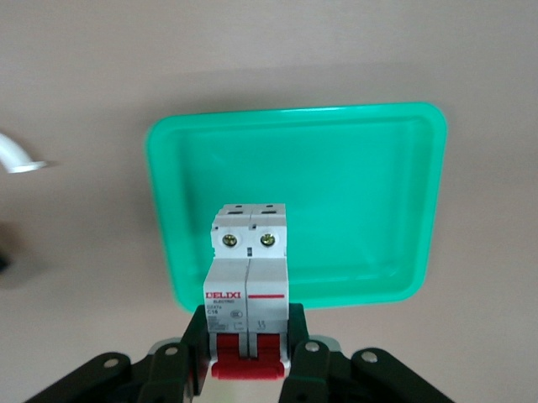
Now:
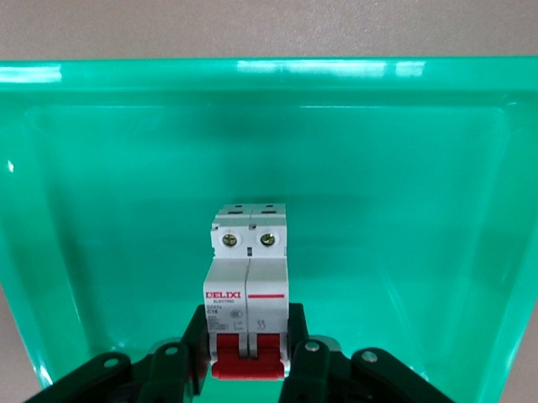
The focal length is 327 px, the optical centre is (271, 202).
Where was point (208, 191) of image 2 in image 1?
[273, 172]
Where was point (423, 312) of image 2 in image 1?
[388, 230]
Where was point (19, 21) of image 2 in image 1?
[181, 94]
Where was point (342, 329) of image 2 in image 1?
[346, 245]
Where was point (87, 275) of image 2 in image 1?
[201, 228]
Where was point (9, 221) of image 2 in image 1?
[171, 196]
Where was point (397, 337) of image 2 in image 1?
[376, 247]
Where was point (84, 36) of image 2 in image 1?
[213, 99]
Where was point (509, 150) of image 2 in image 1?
[418, 141]
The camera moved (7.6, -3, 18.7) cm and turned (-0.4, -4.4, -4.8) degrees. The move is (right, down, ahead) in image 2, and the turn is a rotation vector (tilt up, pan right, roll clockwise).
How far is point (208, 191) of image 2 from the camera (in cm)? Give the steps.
Same point in image 1: (273, 172)
Lens distortion: small
With the camera's turn undone = (273, 172) rotated by (0.4, 4.4, 4.8) degrees = (301, 171)
Parallax in x = 301 - 208 = 93 px
Pixels from centre = 301 - 271 = 30 px
Depth = (focal length * move right - pixels from centre * move ahead) / parallax = (327 * 7.6 - 30 * 18.7) / 93 = (2485.2 - 561) / 93 = 1924.2 / 93 = 20.7 cm
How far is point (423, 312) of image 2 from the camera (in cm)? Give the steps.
Same point in image 1: (388, 230)
Lens distortion: small
With the camera's turn undone = (388, 230) rotated by (0.4, 4.4, 4.8) degrees = (414, 240)
Parallax in y = 240 - 312 = -72 px
Pixels from centre = 240 - 202 = 38 px
Depth = (focal length * move down - pixels from centre * move ahead) / parallax = (327 * (-3) - 38 * 18.7) / (-72) = (-981 - 710.6) / (-72) = -1691.6 / (-72) = 23.5 cm
